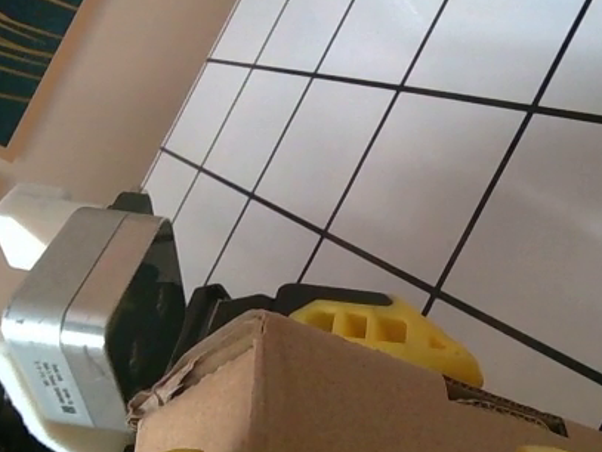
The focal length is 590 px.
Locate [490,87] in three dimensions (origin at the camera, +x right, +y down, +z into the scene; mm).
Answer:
(99, -72, 303)

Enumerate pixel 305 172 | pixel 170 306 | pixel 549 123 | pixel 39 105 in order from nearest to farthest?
pixel 170 306 → pixel 549 123 → pixel 305 172 → pixel 39 105

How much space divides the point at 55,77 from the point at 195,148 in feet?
0.589

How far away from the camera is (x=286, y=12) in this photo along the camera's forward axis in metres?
0.515

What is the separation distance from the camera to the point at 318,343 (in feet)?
0.362

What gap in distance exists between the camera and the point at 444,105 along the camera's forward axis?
1.063 ft

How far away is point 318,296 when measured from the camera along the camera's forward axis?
0.199 metres

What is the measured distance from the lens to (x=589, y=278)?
0.223 metres

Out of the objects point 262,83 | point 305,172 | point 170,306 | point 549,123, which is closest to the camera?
point 170,306

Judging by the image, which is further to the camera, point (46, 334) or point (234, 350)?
point (46, 334)

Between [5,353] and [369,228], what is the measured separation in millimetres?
219

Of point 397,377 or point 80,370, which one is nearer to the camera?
point 397,377

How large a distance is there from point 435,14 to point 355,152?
0.321ft

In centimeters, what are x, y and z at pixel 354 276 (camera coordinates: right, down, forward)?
(3.0, 2.9, 32.5)

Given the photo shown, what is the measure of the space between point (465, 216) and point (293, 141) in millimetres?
177

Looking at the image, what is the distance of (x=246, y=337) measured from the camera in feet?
0.350

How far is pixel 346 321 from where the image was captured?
7.38 inches

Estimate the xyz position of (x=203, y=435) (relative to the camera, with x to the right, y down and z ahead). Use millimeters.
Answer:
(-17, 37, 104)

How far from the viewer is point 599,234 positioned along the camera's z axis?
0.745ft

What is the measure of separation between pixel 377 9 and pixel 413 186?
0.159 meters

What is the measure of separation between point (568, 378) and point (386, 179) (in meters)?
0.159

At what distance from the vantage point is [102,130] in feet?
2.107

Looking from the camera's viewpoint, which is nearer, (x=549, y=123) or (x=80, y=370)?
(x=80, y=370)
